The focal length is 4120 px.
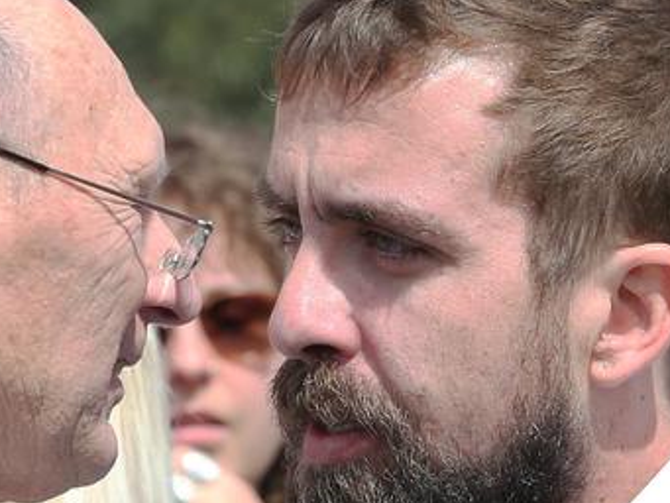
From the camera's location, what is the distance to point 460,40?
17.1 ft

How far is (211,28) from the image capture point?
1176 inches

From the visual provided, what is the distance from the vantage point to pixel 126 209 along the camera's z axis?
5.21 m

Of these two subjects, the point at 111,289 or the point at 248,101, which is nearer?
the point at 111,289

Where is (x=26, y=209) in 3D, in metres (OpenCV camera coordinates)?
(-0.37, -0.05, 4.96)

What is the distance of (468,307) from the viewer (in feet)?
17.1

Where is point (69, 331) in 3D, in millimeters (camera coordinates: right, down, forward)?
(-326, 98, 5072)

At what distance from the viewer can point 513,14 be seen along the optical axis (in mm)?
5236

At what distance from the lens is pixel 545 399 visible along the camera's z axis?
5265 mm

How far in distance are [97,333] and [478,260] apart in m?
0.49

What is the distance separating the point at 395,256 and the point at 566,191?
0.77ft

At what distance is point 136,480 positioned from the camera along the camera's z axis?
6460 mm

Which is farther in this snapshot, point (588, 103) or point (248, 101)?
point (248, 101)

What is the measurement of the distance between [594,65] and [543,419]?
456 mm

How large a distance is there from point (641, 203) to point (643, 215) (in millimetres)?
17

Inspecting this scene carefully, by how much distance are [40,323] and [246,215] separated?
4.30m

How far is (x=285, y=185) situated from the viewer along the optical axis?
546 centimetres

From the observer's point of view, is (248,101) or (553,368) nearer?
(553,368)

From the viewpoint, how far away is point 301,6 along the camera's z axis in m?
5.64

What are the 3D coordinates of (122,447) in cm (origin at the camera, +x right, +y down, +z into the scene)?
(-33, 31, 644)

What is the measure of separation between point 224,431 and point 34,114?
4.27m
